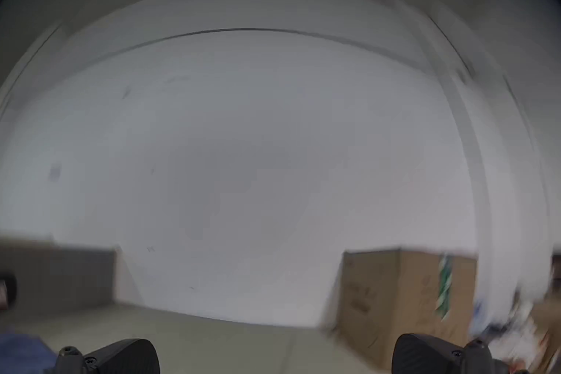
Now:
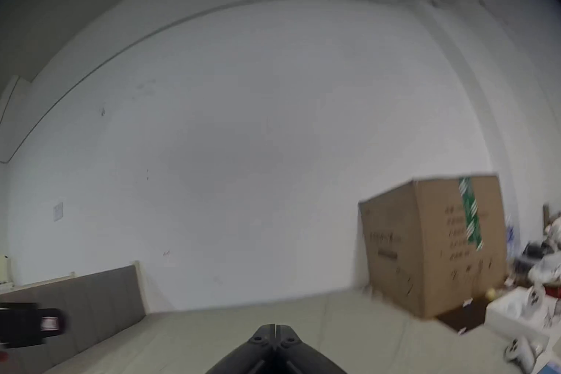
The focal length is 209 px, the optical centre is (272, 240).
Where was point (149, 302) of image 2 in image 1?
[119, 290]
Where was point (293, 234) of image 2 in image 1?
[276, 266]
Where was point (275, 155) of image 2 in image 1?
[280, 187]
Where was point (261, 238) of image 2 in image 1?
[245, 261]
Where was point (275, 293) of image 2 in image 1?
[245, 316]
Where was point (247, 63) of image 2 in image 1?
[281, 91]
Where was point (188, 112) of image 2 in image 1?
[212, 119]
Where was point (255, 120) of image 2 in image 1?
[272, 149]
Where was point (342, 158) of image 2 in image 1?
[340, 207]
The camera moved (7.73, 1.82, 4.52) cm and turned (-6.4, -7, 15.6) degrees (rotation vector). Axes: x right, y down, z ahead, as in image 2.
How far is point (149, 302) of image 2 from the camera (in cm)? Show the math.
Same point in image 1: (119, 290)
Lens distortion: too large to triangulate
Depth ≈ 129.9 cm
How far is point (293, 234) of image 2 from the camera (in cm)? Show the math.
Same point in image 1: (276, 266)
Lens distortion: small
Without the rotation = (276, 266) rotated by (6.4, 7, -15.6) degrees = (305, 237)
Shift in x = 305 - 293 = 12 px
Pixels from centre = 305 - 272 = 33 px
Depth = (focal length × move right - pixels from centre × move ahead) / shift = (209 × 7.73 - 33 × 4.52) / 12 = (1615.57 - 149.16) / 12 = 1466.41 / 12 = 122.2 cm
